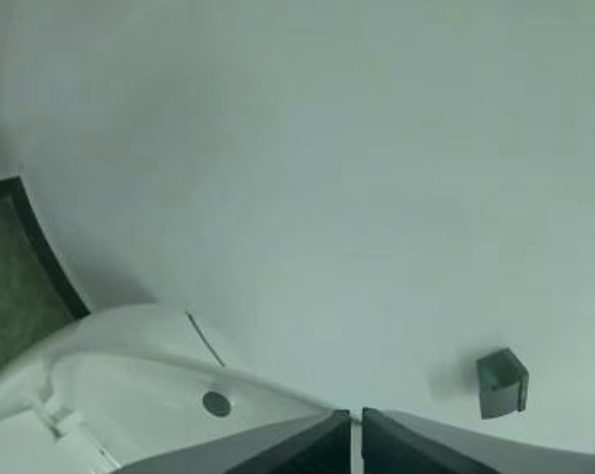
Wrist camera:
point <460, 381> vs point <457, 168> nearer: point <457, 168>
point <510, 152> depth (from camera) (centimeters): 36.8
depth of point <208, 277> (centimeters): 51.8
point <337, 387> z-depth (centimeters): 54.5
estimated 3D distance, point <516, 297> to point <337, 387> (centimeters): 50.1
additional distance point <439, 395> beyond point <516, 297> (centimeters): 9.1
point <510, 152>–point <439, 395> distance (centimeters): 63.1
